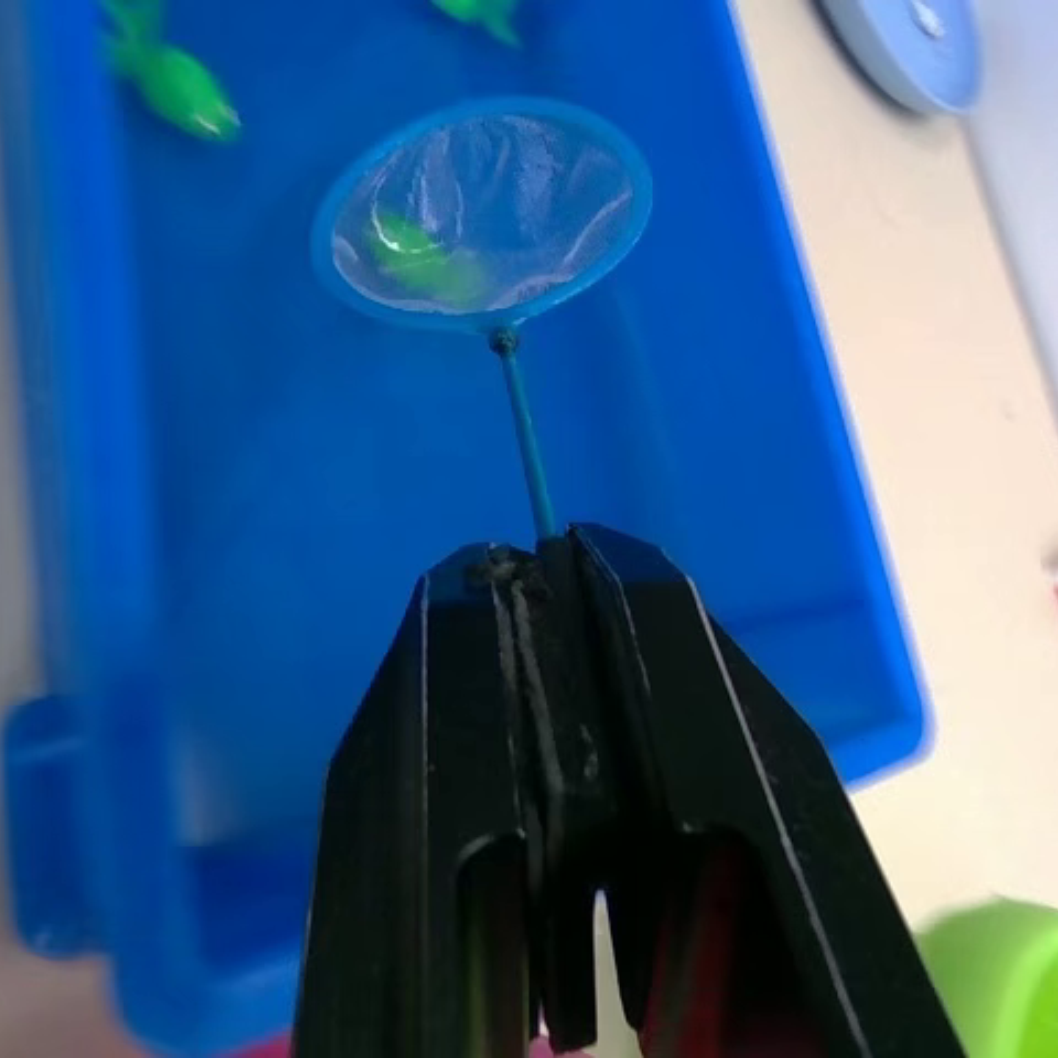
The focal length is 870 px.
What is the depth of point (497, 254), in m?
0.195
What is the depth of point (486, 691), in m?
0.064
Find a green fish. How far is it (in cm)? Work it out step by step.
Position in the image: (179, 89)
Edges: (139, 91), (189, 55)
Span in the image = √((189 − 139)² + (91 − 55)²) = 62 px
Real span ≈ 1.4 cm
Depth = focal length × real span / span in the image = 870 × 1.4 / 62 = 19.6 cm
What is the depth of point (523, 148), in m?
0.190
